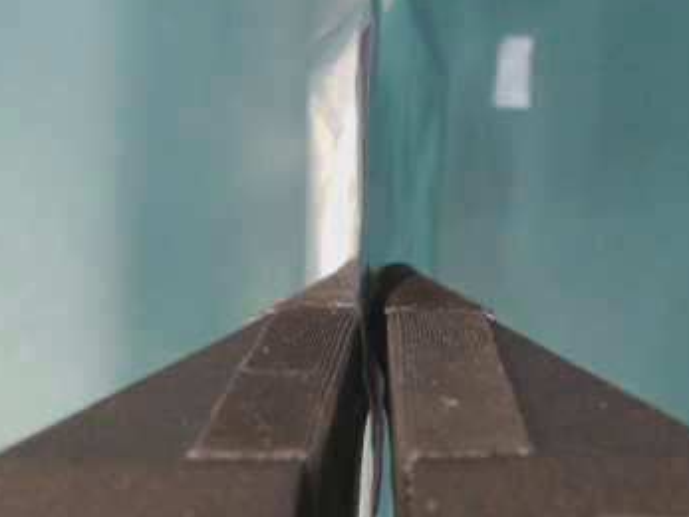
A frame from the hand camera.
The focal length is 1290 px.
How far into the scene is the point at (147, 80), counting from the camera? 32.7 cm
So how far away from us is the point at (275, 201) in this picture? 33.8 cm
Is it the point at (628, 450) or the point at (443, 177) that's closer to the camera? The point at (628, 450)
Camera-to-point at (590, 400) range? 10.2 cm
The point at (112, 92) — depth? 32.8 cm
